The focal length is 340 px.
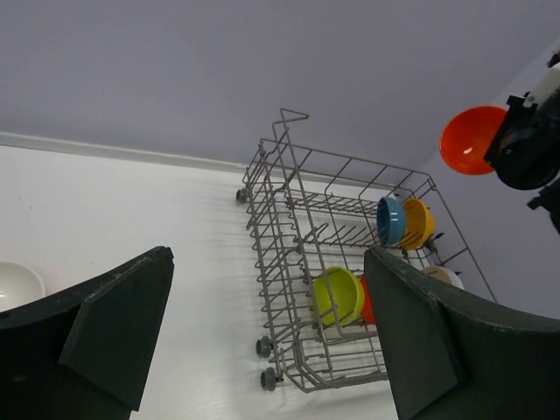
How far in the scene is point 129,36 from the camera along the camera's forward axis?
542mm

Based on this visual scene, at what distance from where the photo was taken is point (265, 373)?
55.4cm

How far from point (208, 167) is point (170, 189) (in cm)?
11.8

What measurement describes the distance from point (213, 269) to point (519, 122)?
1.710 ft

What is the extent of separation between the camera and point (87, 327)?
0.085 metres

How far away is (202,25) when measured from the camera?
1.820ft

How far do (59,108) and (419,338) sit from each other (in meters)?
0.722

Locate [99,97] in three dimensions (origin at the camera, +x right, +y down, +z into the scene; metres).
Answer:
(-0.333, -0.213, 0.616)

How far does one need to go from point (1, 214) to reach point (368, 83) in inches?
28.34

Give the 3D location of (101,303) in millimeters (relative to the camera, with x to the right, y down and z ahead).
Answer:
(-48, 24, 91)

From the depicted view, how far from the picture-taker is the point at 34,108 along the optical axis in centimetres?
60.4

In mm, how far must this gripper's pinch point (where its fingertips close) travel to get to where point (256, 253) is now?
566

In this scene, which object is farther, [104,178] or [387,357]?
[104,178]

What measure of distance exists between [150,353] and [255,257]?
57.8cm

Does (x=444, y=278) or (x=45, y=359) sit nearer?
(x=45, y=359)

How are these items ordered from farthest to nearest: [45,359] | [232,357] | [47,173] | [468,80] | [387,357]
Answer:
[468,80]
[47,173]
[232,357]
[387,357]
[45,359]

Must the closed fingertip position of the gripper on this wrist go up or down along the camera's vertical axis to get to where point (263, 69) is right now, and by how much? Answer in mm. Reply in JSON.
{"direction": "up", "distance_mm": 291}

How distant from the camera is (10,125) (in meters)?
0.622

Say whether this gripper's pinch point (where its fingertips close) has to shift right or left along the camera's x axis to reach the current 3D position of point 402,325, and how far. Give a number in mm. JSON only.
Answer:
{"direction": "right", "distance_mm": 43}

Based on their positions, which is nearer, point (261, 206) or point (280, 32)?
point (280, 32)

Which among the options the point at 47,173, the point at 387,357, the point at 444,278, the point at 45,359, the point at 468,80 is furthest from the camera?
the point at 468,80

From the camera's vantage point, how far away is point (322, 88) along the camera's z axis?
0.714m

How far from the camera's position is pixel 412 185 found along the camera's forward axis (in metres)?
0.999

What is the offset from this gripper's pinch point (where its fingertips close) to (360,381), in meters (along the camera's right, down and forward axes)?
(0.118, 0.224, 0.343)

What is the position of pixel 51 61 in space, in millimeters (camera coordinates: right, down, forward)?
(-374, -248, 547)

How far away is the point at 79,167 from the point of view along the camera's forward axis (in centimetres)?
65.0

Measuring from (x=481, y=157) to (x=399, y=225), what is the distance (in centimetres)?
24.4
